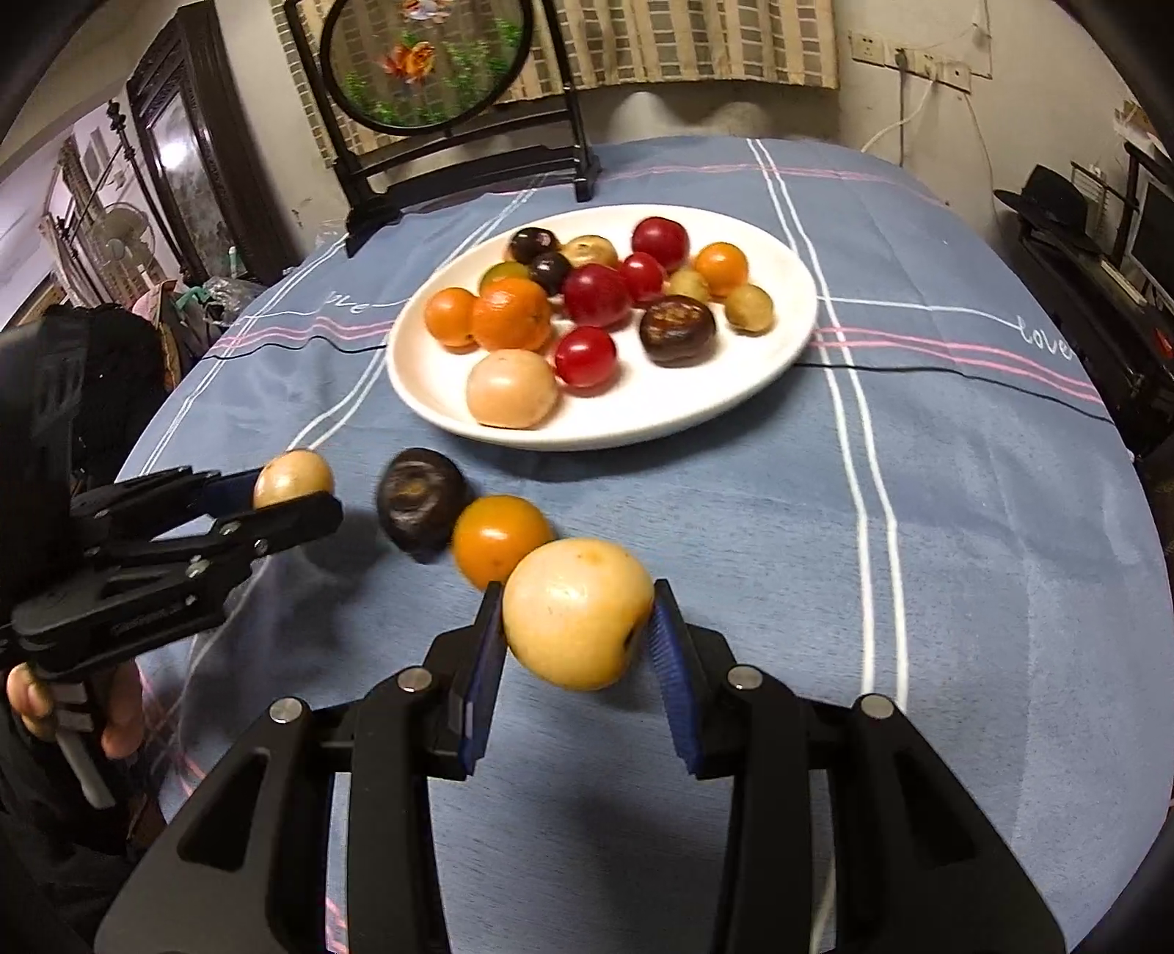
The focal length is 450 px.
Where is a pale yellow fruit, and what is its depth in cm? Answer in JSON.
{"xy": [578, 613], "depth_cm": 9.8}
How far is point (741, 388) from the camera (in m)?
0.17
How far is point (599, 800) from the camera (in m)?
0.12
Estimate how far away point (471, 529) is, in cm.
15.8
